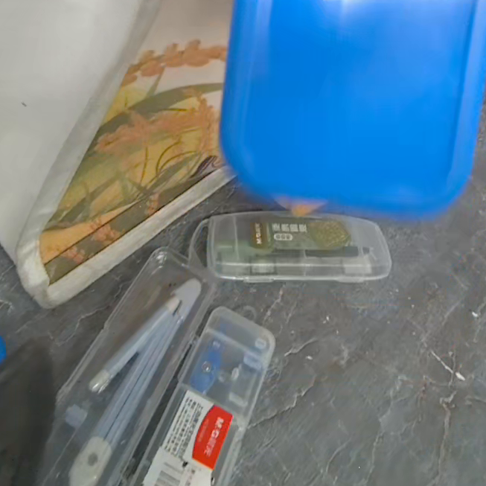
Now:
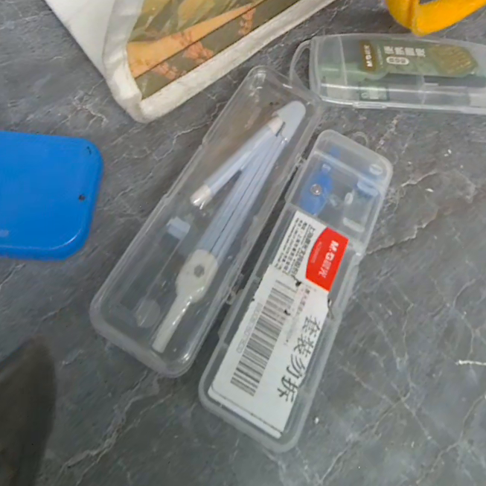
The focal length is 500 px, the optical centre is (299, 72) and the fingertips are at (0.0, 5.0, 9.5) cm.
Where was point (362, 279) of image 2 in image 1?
[245, 453]
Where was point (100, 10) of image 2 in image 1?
[18, 204]
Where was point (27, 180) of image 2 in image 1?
out of view
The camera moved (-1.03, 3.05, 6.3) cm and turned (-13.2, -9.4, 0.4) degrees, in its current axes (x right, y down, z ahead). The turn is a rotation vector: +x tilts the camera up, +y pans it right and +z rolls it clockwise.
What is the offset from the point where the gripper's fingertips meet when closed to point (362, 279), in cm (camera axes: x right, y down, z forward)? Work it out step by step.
In image 1: (245, 453)
Lens distortion: small
Without the rotation = (245, 453) rotated by (13.2, 9.4, -0.4) degrees = (331, 295)
Disparity in x = 331 - 362 = -31 px
Pixels from centre = 331 - 299 = 32 px
Depth = (focal length · move right - pixels from centre · move ahead) / disparity = (500 · (-1.03) - 32 · 6.3) / (-31) = (-515 - 201.6) / (-31) = -716.6 / (-31) = 23.1 cm
Right of the camera ≈ 2.9 cm
Down from the camera ≈ 9.0 cm
Offset = (right, down, depth) - fingertips = (2.9, 9.0, 23.1) - (0.0, 5.0, 9.5) = (2.9, 4.0, 13.6) cm
Between the fingers? no
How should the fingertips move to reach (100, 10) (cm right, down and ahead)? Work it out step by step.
In image 1: (18, 204)
Lens distortion: small, but non-square pixels can throw off triangulation
Depth by eye ≈ 27.6 cm
Right of the camera ≈ -11.0 cm
Down from the camera ≈ -3.2 cm
Offset = (right, down, depth) - fingertips = (-11.0, -3.2, 27.6) - (0.0, 5.0, 9.5) = (-11.0, -8.2, 18.1) cm
Between the fingers? no
